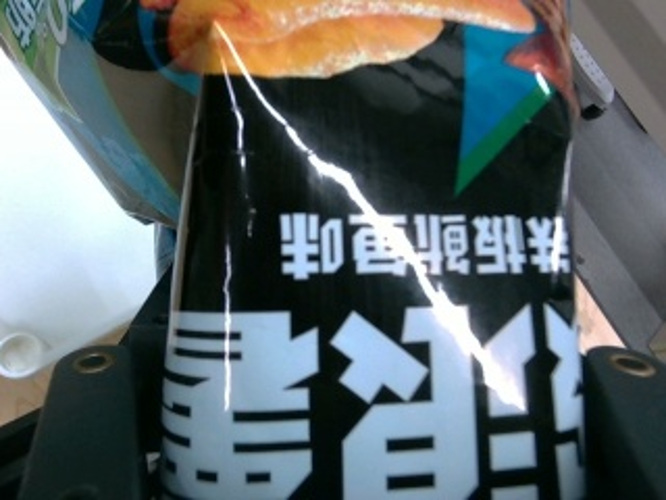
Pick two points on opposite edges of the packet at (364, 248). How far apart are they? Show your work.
Real size ≈ 5.3 cm
Endpoints: (177, 253), (566, 243)
Apparent size = √((566 − 177)² + (253 − 243)²) = 389 px
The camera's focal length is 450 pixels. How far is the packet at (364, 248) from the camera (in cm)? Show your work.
Distance = focal length × real size / apparent size = 450 × 5.3 / 389 = 6.1 cm
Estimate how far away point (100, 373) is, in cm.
7.1
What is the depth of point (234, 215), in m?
0.057
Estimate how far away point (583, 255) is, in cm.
136.5
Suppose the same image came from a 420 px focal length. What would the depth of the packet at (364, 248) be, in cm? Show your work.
Distance = focal length × real size / apparent size = 420 × 5.3 / 389 = 5.7 cm
